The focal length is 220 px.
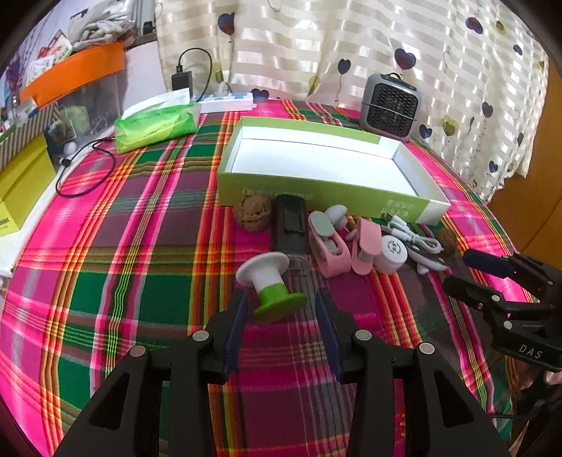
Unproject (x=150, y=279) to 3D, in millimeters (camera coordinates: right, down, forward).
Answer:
(-95, 30, 135)

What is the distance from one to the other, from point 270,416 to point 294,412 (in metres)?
0.014

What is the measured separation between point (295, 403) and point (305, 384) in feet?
0.043

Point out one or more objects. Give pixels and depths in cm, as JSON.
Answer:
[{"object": "green tissue pack", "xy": [155, 123], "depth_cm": 25.1}, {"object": "small grey heater", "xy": [390, 105], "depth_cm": 32.1}, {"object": "walnut", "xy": [253, 213], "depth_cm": 15.5}, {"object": "white jar", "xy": [393, 250], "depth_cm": 15.2}]

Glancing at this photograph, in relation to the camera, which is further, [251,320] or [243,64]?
[243,64]

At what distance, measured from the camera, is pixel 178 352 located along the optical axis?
0.064 meters

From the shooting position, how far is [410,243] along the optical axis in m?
0.167

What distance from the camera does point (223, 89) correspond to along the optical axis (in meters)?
0.376

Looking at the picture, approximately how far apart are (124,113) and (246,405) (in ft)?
1.286

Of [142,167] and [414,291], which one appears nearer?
[414,291]

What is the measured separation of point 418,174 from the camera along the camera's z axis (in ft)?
0.783

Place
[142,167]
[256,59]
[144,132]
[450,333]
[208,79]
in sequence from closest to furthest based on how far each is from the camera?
[450,333] < [142,167] < [144,132] < [208,79] < [256,59]

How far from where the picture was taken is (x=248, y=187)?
6.80 inches

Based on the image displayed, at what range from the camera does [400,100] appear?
1.003ft

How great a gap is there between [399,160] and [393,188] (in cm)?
7.8

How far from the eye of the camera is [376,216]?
0.198 metres

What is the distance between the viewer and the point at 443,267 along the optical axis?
14.1cm

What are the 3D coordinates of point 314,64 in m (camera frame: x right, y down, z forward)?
(0.081, -0.420, 0.394)
